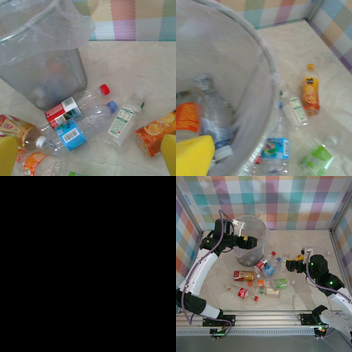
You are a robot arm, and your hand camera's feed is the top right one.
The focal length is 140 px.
Camera view: the orange-labelled bottle near (183, 117) left or right of the gripper? Return JSON. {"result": "left"}
how far in front of the tool tip is the orange-labelled bottle near (183, 117), along the approach
Measure in mm. Return JSON. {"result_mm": 162}
